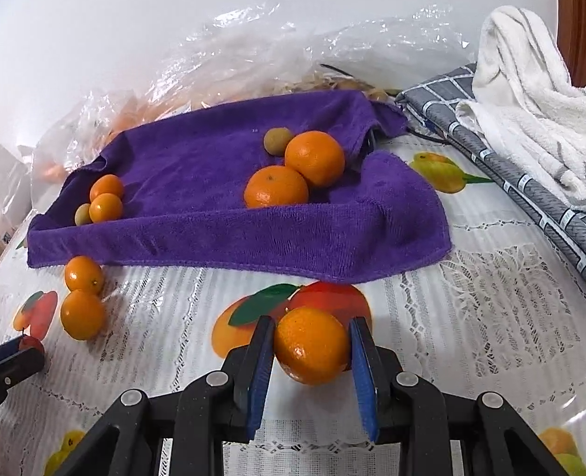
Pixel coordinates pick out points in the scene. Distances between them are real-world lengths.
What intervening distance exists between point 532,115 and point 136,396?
28.9 centimetres

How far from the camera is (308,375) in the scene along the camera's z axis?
9.9 centimetres

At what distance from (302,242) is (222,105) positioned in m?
0.239

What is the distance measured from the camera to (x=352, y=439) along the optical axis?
3.77 inches

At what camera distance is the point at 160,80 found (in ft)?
1.188

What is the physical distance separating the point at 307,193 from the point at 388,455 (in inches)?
5.95

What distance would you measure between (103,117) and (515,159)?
1.653 feet

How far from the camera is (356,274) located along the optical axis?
15.0cm

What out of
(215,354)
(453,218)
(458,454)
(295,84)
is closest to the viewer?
(458,454)

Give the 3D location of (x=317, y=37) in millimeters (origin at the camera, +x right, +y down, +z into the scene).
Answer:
(23, -230, 270)

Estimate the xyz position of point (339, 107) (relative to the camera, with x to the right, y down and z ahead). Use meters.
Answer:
(0.046, -0.134, 0.270)

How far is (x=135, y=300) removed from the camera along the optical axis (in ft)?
0.555

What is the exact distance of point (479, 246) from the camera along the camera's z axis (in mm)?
152

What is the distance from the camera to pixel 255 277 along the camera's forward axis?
16.7 centimetres

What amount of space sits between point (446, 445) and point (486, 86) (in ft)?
1.089

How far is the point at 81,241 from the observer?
186mm

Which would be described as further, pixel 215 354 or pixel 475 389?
pixel 215 354

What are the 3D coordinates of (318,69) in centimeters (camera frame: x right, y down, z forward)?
(2.7, -19.8, 29.7)

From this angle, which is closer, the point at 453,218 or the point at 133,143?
the point at 453,218

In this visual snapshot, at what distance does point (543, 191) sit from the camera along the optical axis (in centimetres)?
14.1

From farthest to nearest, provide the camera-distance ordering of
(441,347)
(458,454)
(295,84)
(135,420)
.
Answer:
(295,84)
(441,347)
(458,454)
(135,420)

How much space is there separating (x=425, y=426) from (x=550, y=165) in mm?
203

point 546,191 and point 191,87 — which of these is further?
point 191,87
